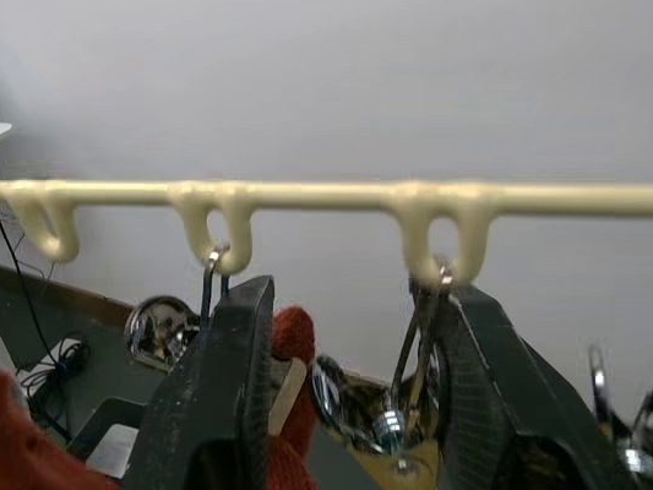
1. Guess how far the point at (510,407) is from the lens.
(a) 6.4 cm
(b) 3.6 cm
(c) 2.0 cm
a
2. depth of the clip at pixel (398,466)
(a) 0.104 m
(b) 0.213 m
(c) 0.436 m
a
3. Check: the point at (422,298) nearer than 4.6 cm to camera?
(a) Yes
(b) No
b
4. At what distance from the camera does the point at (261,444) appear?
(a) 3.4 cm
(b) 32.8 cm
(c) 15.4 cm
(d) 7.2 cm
d
